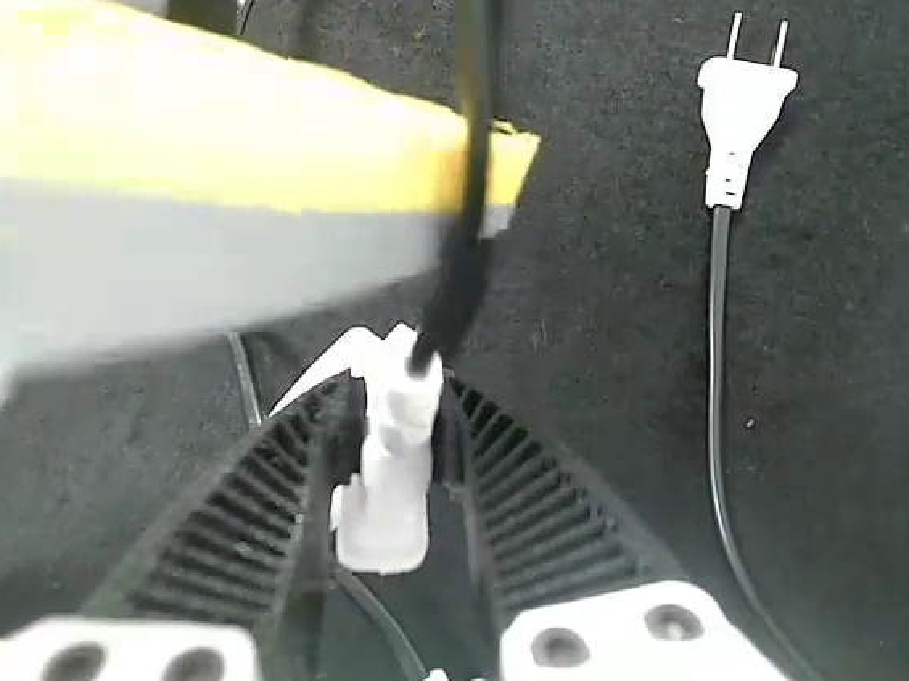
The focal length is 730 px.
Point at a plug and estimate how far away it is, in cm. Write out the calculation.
Pixel: (742, 92)
Endpoints: (703, 93), (771, 125)
Size in the image = √((771 - 703)² + (125 - 93)²) = 75 px
Physical size ≈ 2.0 cm
Distance = focal length × physical size / size in the image = 730 × 2.0 / 75 = 19.5 cm
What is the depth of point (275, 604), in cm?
8.0
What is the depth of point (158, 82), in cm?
6.1
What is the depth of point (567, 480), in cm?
10.2
